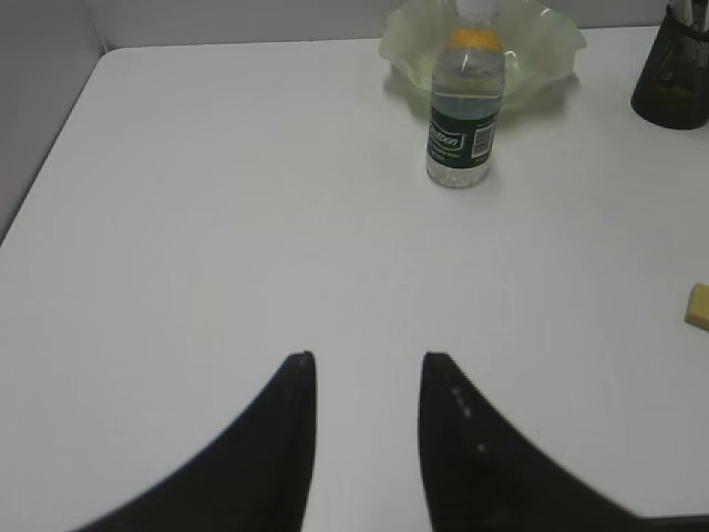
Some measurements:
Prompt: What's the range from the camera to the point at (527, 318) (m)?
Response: ~0.405 m

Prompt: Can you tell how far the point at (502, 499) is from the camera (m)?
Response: ~0.067 m

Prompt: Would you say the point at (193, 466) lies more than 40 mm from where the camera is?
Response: Yes

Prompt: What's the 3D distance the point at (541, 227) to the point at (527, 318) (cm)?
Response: ~9.8 cm

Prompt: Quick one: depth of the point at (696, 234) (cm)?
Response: ~45.8 cm

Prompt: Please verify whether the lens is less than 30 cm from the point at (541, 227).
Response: No

